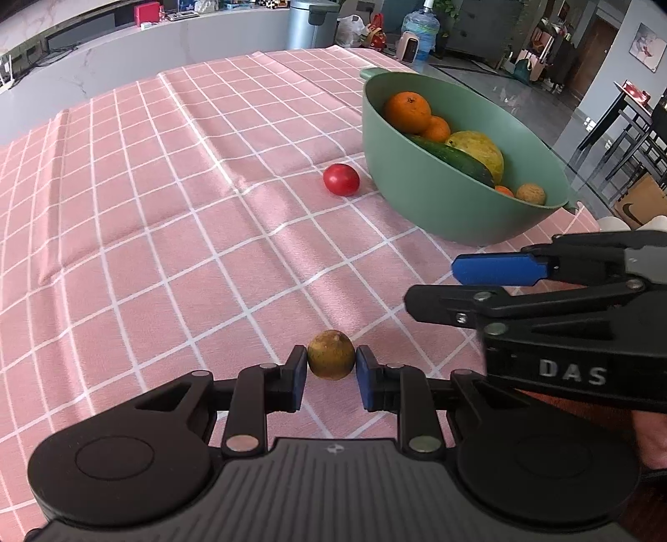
Prompt: On a centred gripper, which side is a bumper pad against the pink checked cloth at [174, 230] least needed, right or left?
Response: Right.

Prompt: Suppose the image is a map with north at the bottom. Is the small brown round fruit at [329, 350] north of the tomato at [341, 179]?
Response: Yes.

Prompt: Which side of the tomato at [341, 179], left or right in the camera view, faces away from the dark green cucumber-like fruit at [457, 159]?
Response: Left.

Prompt: Seen from the camera, in which direction would pushing the dark green cucumber-like fruit at [457, 159] sideways first bring it nearer to the tomato at [341, 179]: left or right?
Response: Left.

